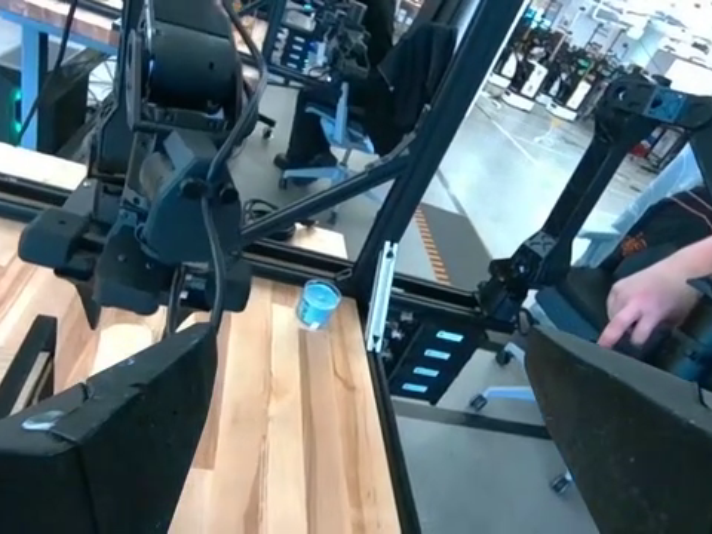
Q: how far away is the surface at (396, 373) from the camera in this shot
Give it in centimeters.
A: 82 centimeters.
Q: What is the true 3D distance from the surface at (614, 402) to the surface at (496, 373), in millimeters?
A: 2281 millimeters.
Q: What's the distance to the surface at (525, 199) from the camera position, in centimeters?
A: 415 centimeters.
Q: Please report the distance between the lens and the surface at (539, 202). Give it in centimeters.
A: 421 centimeters.
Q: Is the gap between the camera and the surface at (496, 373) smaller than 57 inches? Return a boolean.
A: False
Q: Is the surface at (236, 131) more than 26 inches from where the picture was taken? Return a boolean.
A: False
